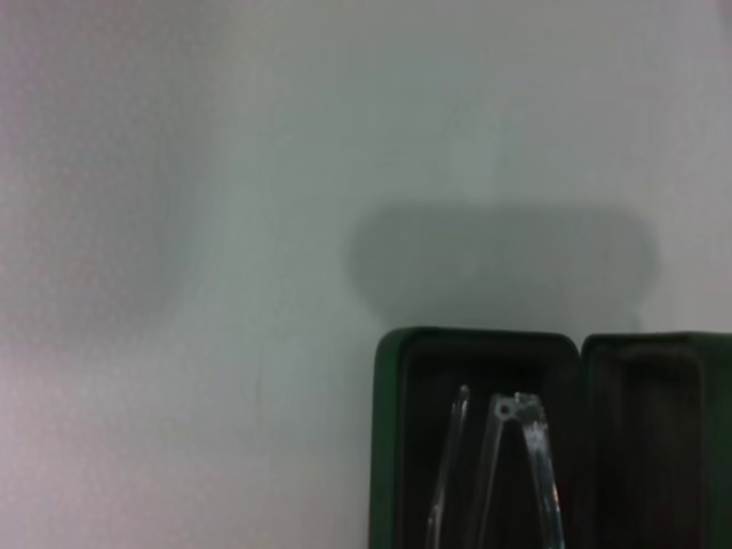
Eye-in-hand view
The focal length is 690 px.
**Question:** What depth would a depth sensor at the camera report for the surface at (13, 296)?
**Answer:** 18.9 cm.

**Question:** Distance of the surface at (263, 241) from the lens?
**Answer:** 21.1 cm.

**Question:** What's nearer the camera in this picture, the surface at (522, 118) or the surface at (77, 151)?
**Answer:** The surface at (77, 151).

